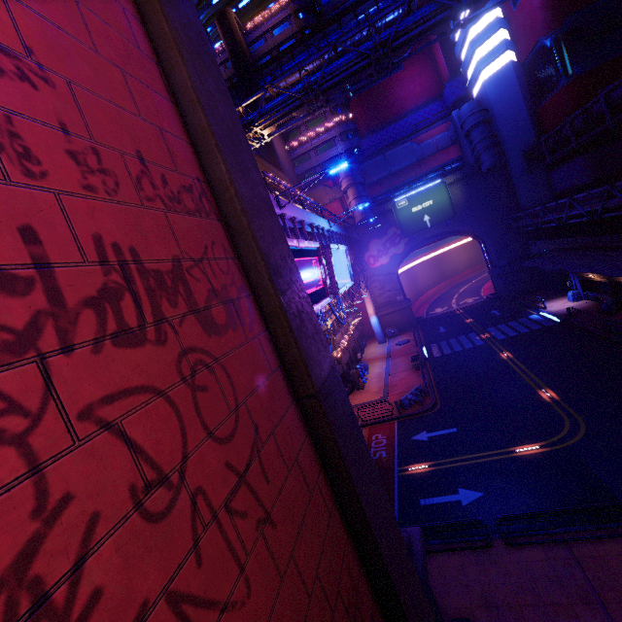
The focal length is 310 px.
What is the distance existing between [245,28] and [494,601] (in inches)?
2976

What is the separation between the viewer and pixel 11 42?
208 cm

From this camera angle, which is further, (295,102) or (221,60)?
(221,60)

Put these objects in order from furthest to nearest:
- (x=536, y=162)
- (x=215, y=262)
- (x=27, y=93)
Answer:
(x=536, y=162), (x=215, y=262), (x=27, y=93)

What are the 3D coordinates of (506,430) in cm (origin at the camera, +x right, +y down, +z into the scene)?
(1131, 688, 1797)

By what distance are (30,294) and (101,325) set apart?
40cm

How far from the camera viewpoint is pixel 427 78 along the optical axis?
164 ft

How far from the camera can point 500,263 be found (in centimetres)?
4284

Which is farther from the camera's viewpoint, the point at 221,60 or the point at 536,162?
the point at 221,60

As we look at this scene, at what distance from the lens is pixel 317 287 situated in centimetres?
1471

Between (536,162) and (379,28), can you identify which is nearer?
(536,162)

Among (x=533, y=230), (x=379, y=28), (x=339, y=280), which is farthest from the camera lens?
(x=379, y=28)

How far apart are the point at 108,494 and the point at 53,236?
1.55 metres

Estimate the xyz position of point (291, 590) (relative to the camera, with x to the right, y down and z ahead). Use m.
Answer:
(-0.18, 2.53, 2.81)

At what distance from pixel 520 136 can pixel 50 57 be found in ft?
161

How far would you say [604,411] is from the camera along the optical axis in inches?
649

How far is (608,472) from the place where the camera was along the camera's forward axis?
13094 mm

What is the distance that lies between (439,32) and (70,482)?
27903 mm

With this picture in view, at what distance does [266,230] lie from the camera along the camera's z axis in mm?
4375

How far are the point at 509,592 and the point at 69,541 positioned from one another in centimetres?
1414

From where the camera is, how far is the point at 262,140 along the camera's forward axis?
80.8 ft

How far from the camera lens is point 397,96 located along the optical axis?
5156cm

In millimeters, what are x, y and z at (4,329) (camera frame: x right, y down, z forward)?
(-1505, 93, 1526)
